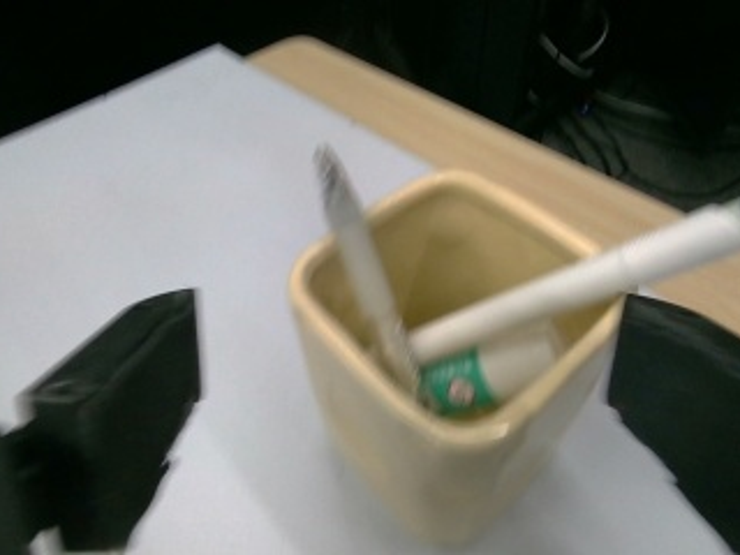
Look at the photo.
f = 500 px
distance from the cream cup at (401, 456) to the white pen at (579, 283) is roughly 7.1 centimeters
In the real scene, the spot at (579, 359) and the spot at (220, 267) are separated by 22.0 centimeters, point to point.
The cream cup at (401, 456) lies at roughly 14.1 centimeters from the camera.
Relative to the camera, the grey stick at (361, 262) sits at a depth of 14.9 centimeters.
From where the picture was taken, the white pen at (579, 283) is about 14.5 centimeters away.
